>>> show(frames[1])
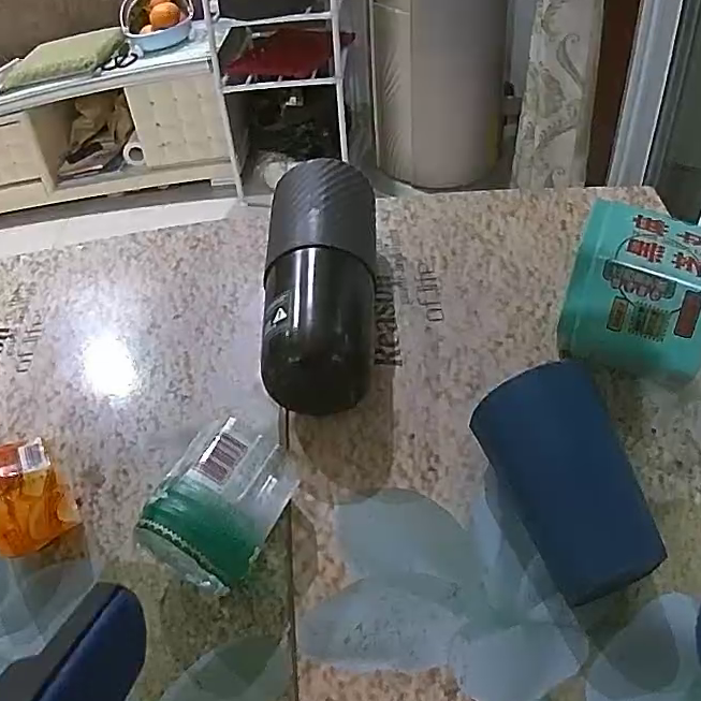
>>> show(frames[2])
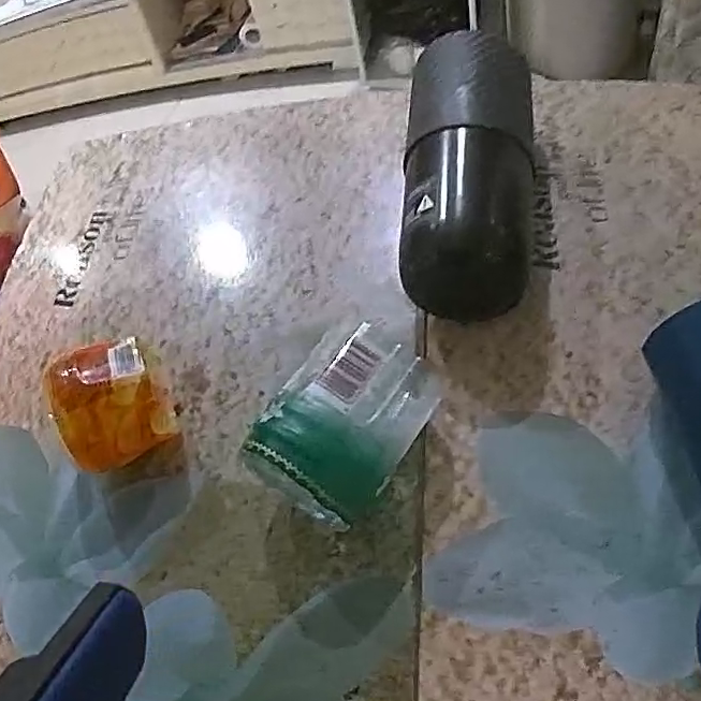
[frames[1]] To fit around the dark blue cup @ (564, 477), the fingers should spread 63 millimeters.
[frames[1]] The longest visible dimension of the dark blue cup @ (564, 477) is 121 millimeters.
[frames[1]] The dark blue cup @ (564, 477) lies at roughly 324 millimeters from the camera.
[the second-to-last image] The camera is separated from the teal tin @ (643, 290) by 367 millimeters.
